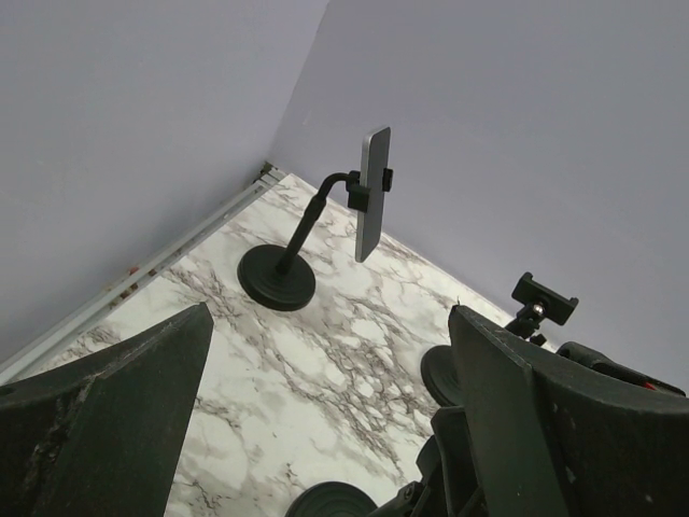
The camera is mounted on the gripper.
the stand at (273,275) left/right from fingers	9.4 centimeters left.
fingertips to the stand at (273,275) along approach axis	27.9 centimeters.
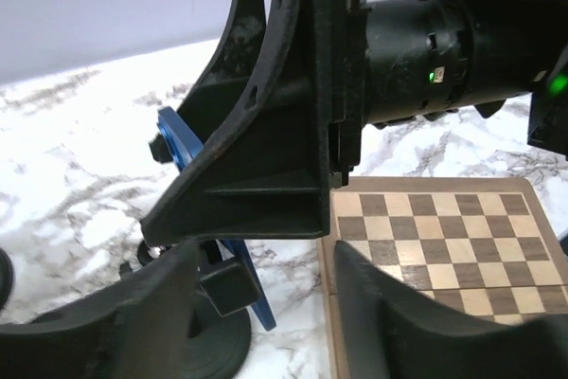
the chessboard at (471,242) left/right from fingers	22.7 centimeters right.
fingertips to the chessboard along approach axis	15.8 centimeters.
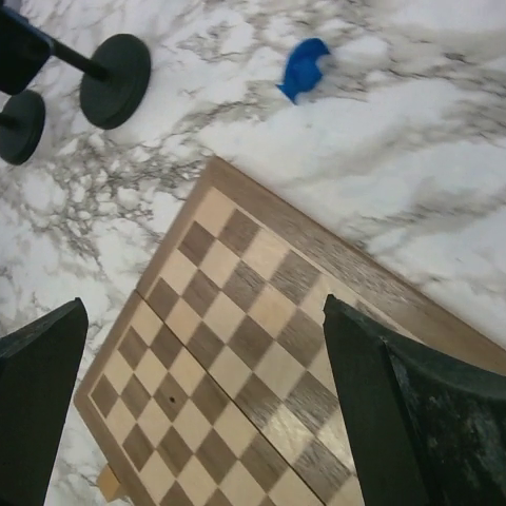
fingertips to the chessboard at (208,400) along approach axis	4.2 centimeters.
